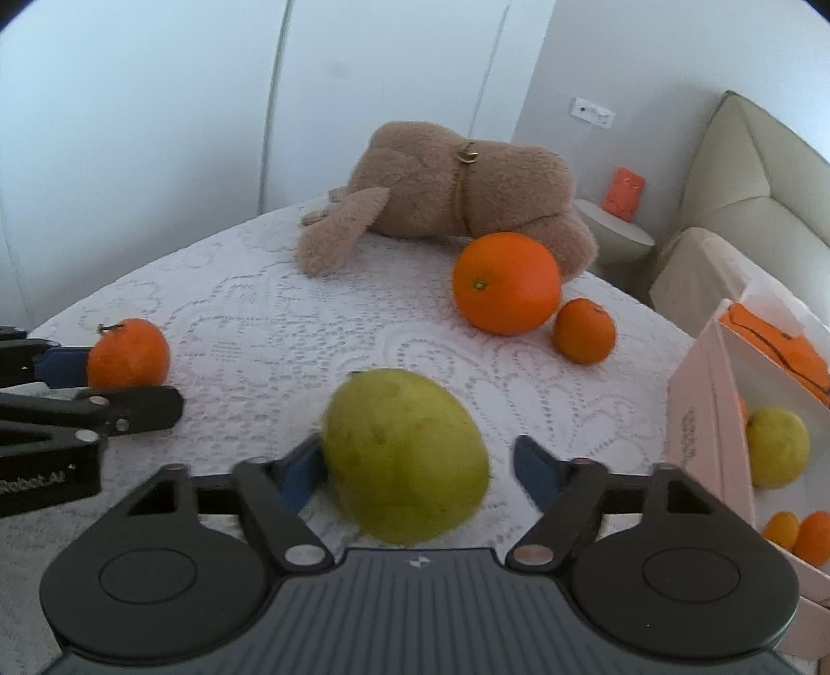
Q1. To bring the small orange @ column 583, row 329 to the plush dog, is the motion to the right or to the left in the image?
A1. left

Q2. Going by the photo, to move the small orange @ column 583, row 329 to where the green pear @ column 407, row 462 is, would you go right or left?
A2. left

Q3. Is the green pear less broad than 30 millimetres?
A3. no

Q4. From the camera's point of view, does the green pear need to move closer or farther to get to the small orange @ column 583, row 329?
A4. farther

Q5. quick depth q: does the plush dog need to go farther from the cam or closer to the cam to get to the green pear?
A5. closer

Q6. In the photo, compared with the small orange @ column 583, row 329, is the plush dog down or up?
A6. up

